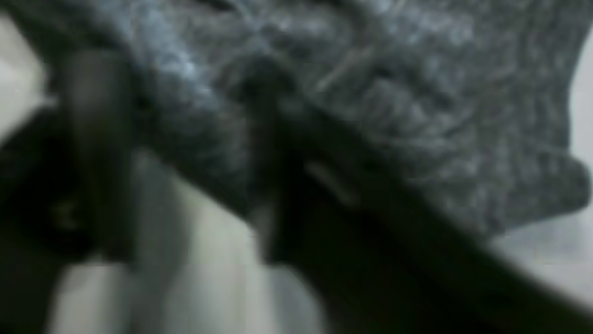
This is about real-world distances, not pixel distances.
The vector from pixel [150, 13] to pixel [545, 48] has a length of 10 cm.
Between pixel [200, 259] and pixel [591, 8], the more distant from the lens is pixel [591, 8].
Of pixel [525, 63] and pixel [201, 172], the one nearer the lens is pixel [201, 172].
Of pixel [175, 278] and pixel [545, 48], the camera is closer to pixel [175, 278].
From the lens, pixel [150, 13] is about 11 cm away.
